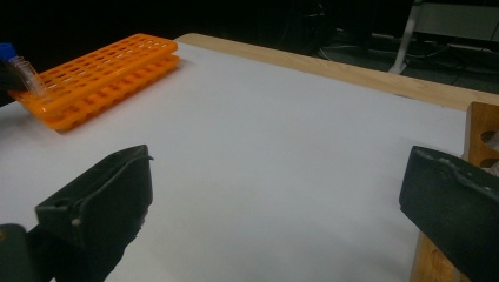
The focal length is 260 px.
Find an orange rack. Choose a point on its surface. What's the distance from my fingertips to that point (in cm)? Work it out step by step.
Where the fingertips would meet: pixel (269, 155), depth ≈ 11.2 cm
Orange rack: pixel (91, 82), depth ≈ 37.4 cm
Forward = object depth − fingertip depth = 37.4 − 11.2 = 26.2 cm
Right of the fingertips ≈ -24.1 cm
Down from the fingertips ≈ -9.2 cm
Total distance = √(forward² + right² + down²) = √(26.2² + (-24.1)² + (-9.2)²) = 36.8 cm
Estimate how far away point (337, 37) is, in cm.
202.6
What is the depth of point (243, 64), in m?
0.473
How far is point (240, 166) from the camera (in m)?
0.287
